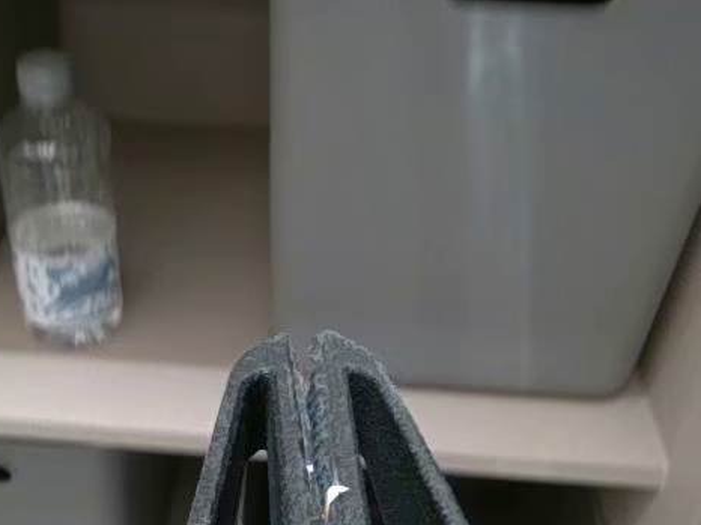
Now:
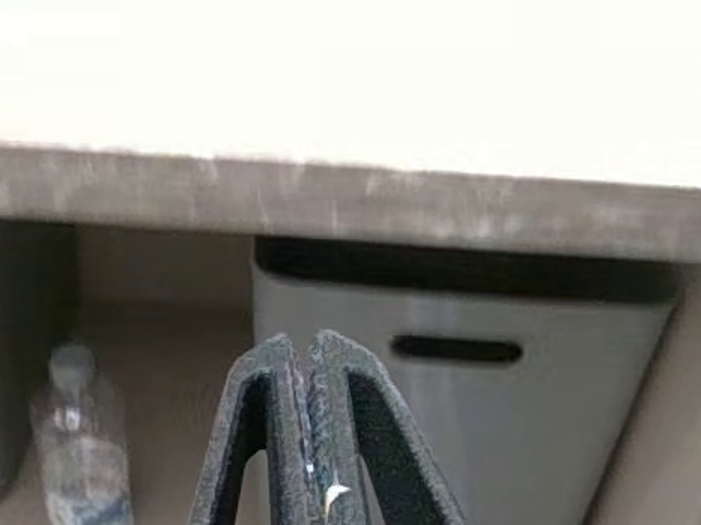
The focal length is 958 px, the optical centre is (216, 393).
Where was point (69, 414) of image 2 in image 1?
[43, 147]
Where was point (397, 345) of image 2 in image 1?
out of view
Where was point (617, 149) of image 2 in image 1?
out of view
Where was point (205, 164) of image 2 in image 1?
out of view
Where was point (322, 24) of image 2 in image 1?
out of view
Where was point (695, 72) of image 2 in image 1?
out of view
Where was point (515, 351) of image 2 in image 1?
out of view
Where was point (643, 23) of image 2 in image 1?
out of view
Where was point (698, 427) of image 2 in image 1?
out of view
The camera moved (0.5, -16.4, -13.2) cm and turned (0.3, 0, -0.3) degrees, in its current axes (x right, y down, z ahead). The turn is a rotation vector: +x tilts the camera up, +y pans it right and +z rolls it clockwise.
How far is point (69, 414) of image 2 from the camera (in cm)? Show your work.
Same point in image 1: (43, 147)
Lens distortion: small
Without the rotation = (43, 147) rotated by (-0.3, 0, 0.3) degrees = (45, 151)
Parallax in y = 151 - 414 = -263 px
Pixels from centre = 151 - 393 = -242 px
Depth = (focal length * move down - pixels from centre * move ahead) / parallax = (958 * (-16.4) - (-242) * (-13.2)) / (-263) = (-15711.2 - 3194.4) / (-263) = -18905.6 / (-263) = 71.9 cm
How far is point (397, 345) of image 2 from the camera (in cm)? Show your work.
Same point in image 1: out of view, so can't triangulate
Depth ≈ 58.6 cm
